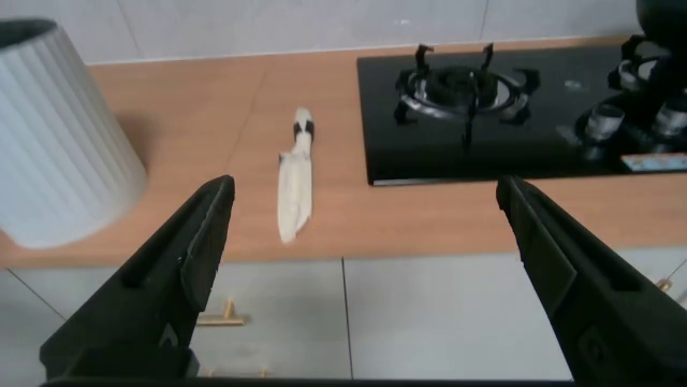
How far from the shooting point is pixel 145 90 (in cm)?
66.8

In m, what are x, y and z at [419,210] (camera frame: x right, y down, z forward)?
(0.090, 0.022, 0.403)

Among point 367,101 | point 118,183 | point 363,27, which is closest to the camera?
point 118,183

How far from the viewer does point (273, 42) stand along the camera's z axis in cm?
83.4

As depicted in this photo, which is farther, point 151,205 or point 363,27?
point 363,27

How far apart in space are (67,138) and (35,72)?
65 mm

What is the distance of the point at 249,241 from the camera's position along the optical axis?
1.253ft

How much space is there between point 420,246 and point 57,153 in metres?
0.38

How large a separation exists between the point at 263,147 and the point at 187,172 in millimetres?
108

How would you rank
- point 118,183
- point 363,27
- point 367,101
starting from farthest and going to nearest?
1. point 363,27
2. point 367,101
3. point 118,183

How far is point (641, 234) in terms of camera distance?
1.216ft

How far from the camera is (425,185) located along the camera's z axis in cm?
43.2

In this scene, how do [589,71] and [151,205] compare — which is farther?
[589,71]

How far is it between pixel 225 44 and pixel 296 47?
0.17 metres

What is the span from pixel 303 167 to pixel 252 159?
0.276 feet

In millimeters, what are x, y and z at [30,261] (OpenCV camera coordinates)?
(-350, 80, 394)

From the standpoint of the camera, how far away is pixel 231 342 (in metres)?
0.60

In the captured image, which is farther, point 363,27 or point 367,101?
point 363,27

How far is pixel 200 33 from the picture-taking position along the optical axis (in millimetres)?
822

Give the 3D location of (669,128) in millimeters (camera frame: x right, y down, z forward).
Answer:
(454, -86, 480)

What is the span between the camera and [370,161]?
1.528 ft

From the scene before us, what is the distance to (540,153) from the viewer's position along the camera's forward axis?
0.47 meters

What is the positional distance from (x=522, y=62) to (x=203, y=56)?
71.7 centimetres
